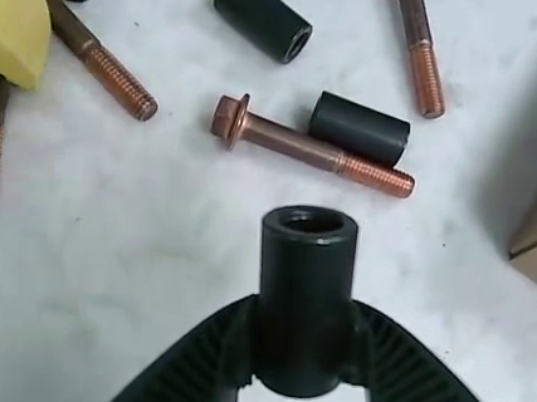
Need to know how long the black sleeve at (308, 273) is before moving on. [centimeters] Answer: 4 cm
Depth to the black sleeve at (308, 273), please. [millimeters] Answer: 113 mm
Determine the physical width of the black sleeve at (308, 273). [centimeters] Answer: 2 cm
